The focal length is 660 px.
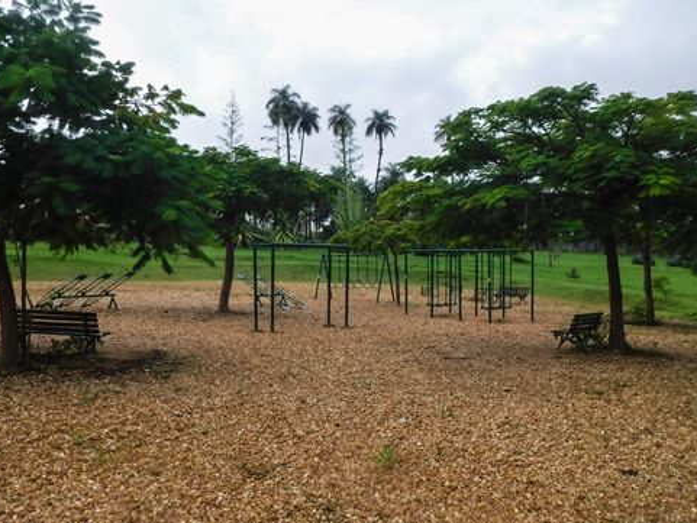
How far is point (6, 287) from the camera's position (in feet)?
31.4

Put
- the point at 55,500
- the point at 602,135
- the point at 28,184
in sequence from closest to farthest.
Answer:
the point at 55,500 → the point at 28,184 → the point at 602,135

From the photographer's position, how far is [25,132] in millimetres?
9173

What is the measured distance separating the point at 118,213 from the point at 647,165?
8.26m

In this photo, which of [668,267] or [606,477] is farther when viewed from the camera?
[668,267]

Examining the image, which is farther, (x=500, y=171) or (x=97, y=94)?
(x=500, y=171)

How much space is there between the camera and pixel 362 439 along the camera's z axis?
22.7 ft

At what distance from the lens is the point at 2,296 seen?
31.5 feet

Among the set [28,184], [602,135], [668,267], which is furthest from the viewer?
[668,267]

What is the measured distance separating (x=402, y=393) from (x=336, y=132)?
66831mm

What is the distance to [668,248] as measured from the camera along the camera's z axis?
1286 centimetres

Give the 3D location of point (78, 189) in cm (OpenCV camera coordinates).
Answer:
(-329, -88, 793)

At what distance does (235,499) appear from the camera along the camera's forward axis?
530 cm

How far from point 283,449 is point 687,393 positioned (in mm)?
6404

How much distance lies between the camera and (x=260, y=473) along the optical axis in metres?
5.87

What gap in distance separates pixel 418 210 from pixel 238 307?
1019cm

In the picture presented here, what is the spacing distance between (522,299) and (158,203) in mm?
20217

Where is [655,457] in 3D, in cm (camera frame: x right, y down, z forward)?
(304, 194, 660)

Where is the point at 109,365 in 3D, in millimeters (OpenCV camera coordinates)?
(-3785, 1651, 10289)

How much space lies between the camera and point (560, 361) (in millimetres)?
12238

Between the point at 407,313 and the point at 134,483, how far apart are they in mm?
16346

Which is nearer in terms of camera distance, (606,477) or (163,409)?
(606,477)

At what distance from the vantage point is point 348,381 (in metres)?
9.92
